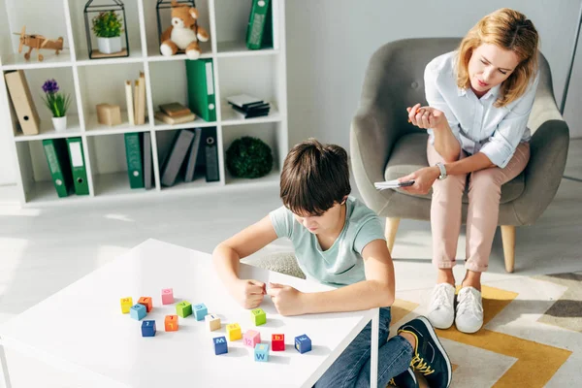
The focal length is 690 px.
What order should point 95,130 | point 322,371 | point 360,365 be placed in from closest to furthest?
point 322,371, point 360,365, point 95,130

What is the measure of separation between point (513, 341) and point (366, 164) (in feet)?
2.52

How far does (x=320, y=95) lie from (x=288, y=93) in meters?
0.16

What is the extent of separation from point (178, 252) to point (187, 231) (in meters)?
1.11

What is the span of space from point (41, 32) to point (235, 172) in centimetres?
107

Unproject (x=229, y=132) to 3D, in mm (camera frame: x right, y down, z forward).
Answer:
(-307, -307, 3439)

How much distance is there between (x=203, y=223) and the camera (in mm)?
2906

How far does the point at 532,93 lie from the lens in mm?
2240

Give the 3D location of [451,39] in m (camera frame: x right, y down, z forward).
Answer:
(0.65, -0.62, 2.78)

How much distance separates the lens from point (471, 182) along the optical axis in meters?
2.25

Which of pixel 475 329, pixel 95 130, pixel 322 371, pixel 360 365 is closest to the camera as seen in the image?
pixel 322 371

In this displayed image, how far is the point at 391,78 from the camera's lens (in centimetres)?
274

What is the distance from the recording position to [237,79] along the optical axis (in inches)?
132

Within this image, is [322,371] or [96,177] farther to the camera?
[96,177]

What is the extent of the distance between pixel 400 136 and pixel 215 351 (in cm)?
162

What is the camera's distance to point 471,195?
2236mm

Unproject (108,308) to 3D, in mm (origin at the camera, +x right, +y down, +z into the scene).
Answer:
(-397, 250, 1499)

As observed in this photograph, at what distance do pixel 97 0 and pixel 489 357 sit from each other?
2.25 m

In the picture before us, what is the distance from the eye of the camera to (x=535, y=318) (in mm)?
2174

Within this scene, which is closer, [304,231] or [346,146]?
[304,231]

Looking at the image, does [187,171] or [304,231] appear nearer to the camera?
[304,231]

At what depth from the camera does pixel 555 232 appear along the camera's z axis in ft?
9.00

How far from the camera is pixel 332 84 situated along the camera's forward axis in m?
3.43
